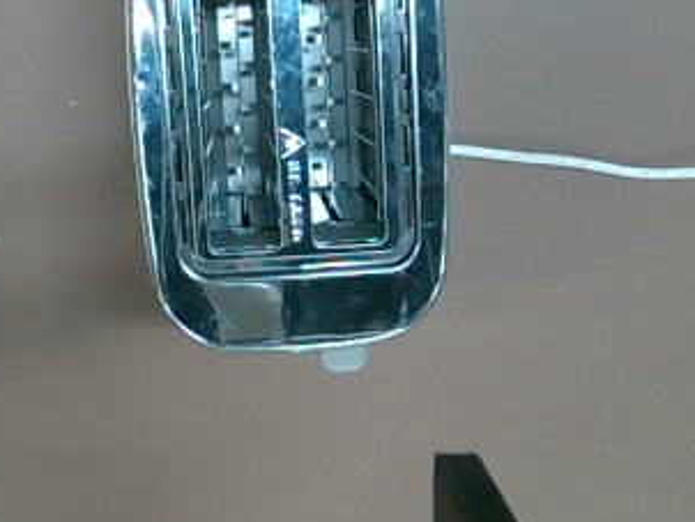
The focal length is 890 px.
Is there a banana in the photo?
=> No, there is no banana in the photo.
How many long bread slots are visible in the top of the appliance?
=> There are two long slots visible.
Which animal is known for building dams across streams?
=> The beaver is known for building dams across streams.
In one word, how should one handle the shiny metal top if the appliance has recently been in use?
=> Cautiously
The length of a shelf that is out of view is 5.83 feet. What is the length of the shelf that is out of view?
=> 5.83 feet
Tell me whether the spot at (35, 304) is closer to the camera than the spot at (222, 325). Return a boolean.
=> false
